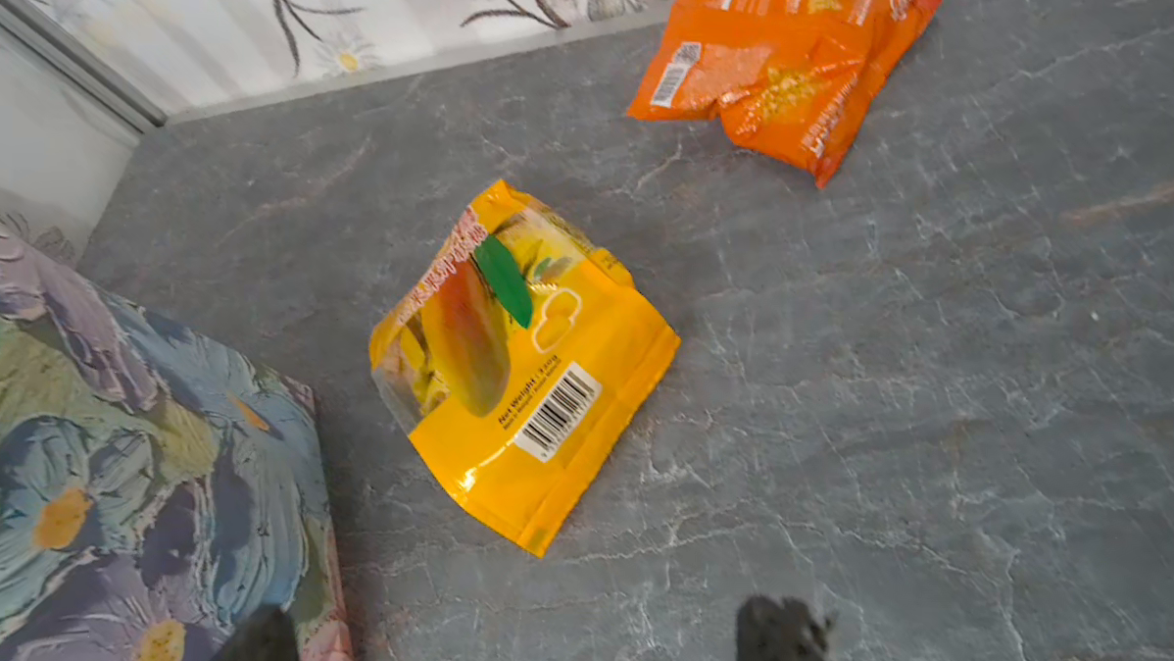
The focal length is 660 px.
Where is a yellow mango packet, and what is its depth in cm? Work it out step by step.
Pixel: (525, 349)
Edge pixels: (434, 476), (599, 248)
Size in the image = √((599 - 434)² + (476 - 248)²) = 281 px
Real size ≈ 14.0 cm
Depth = focal length · real size / size in the image = 660 · 14.0 / 281 = 32.9 cm
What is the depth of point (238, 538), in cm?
28.8
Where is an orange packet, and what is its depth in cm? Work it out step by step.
Pixel: (787, 38)
Edge pixels: (672, 12), (879, 90)
Size in the image = √((879 - 672)² + (90 - 12)²) = 221 px
Real size ≈ 13.0 cm
Depth = focal length · real size / size in the image = 660 · 13.0 / 221 = 38.8 cm
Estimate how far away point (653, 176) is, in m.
0.43
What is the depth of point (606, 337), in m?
0.32
